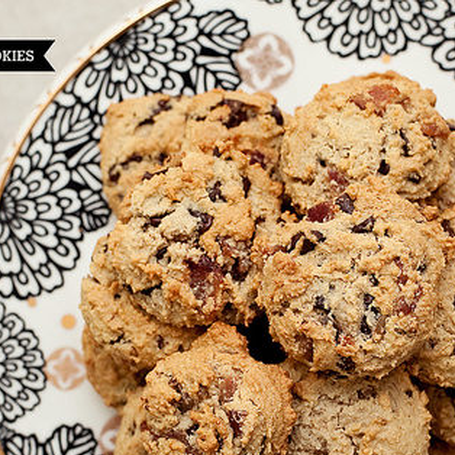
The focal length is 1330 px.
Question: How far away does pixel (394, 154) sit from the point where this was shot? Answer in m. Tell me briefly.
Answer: The depth of pixel (394, 154) is 0.442 m.

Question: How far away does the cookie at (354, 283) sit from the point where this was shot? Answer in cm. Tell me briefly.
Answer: The depth of the cookie at (354, 283) is 42.3 cm.

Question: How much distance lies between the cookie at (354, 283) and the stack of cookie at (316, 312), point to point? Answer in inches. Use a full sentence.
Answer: The vector from the cookie at (354, 283) to the stack of cookie at (316, 312) has a length of 0.6 in.

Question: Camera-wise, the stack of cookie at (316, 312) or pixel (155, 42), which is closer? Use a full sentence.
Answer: The nearer to the camera, of the stack of cookie at (316, 312) and pixel (155, 42), is the stack of cookie at (316, 312).

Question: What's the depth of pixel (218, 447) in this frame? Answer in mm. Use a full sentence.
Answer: In this image, the depth of pixel (218, 447) is roughly 428 mm.

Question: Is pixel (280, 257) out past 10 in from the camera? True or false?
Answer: True

